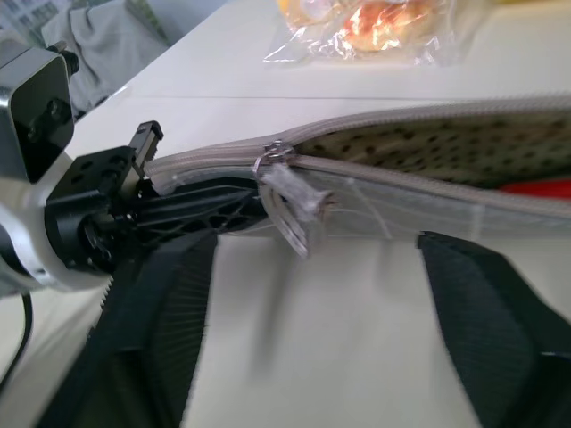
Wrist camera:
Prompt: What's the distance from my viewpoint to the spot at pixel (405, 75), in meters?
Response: Somewhere near 0.314 meters.

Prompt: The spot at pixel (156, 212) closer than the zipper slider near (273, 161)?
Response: No.

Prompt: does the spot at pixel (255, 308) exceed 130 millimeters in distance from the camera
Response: Yes.

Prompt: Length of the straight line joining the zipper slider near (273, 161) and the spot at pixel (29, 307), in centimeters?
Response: approx 26.2 centimeters

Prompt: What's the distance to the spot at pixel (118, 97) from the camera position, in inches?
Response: 24.7 inches or so.

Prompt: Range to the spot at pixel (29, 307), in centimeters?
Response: I'd say 27.3 centimeters.

